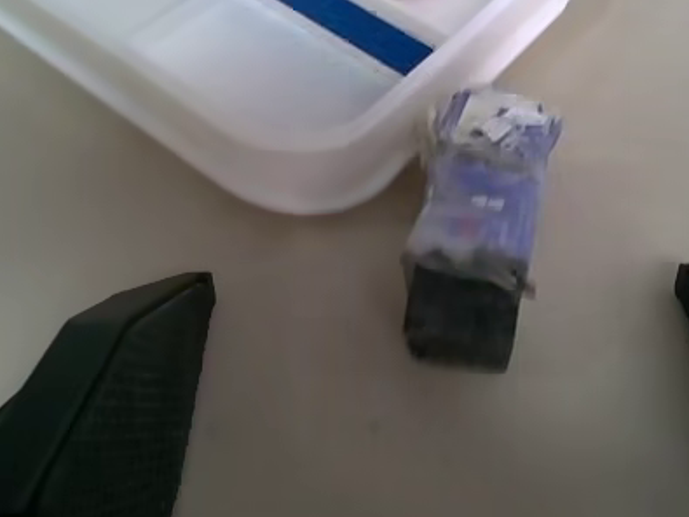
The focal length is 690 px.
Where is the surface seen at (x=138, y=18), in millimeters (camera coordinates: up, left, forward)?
(44, 38, 128)

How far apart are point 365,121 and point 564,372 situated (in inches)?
1.75

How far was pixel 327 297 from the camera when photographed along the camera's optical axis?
0.101 meters

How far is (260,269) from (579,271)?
0.048m

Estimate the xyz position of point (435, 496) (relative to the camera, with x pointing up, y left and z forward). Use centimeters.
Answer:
(-3.0, -1.1, 8.6)

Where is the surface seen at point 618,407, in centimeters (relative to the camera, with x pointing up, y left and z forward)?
(-2.0, -3.7, 9.0)

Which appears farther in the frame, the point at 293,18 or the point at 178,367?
the point at 293,18

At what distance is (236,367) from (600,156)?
67mm

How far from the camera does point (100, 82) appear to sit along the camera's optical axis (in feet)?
0.378

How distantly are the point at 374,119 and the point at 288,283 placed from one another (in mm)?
27

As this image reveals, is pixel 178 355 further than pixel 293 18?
No

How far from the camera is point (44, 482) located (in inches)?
2.32

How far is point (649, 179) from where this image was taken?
109mm

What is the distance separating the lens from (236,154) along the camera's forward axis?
98mm

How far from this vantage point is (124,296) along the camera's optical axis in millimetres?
87

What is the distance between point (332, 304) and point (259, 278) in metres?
0.012

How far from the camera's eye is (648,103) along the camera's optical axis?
0.384 ft

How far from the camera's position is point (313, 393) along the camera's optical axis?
0.308ft

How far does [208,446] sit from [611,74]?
3.66 inches

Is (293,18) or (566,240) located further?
(293,18)

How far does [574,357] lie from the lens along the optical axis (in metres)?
0.095
